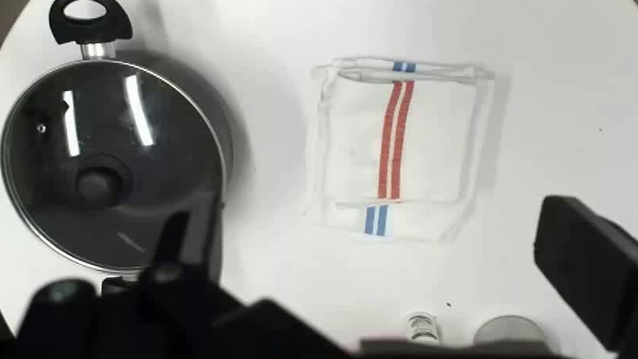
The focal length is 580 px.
For this image, determine the depth of the spot at (555, 250). (Unit: millimetres) 159mm
How far off is the spot at (23, 185) from whoever took this picture in millimetres? 643mm
the depth at the spot at (504, 100) in millimetres? 675mm
Could you estimate how far the spot at (208, 248) is from the camera in millimetres? 127mm
